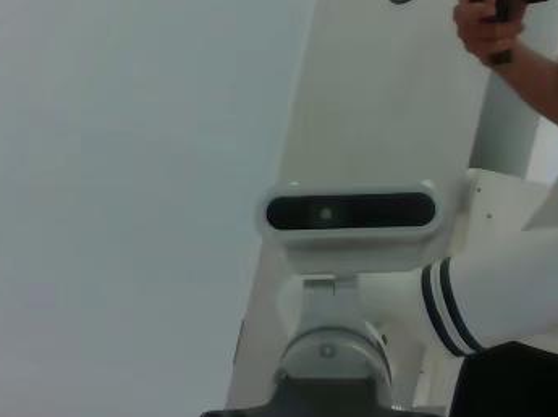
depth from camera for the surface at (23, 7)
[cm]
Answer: Approximately 82.2 centimeters
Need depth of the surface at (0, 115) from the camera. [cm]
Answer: Approximately 82.5 centimeters
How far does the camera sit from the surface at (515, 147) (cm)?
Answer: Approximately 201.2 centimeters
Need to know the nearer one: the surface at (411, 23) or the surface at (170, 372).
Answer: The surface at (170, 372)
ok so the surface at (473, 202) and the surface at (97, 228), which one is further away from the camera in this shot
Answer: The surface at (473, 202)
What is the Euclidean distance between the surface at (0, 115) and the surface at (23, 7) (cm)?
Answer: Approximately 9.4 centimeters
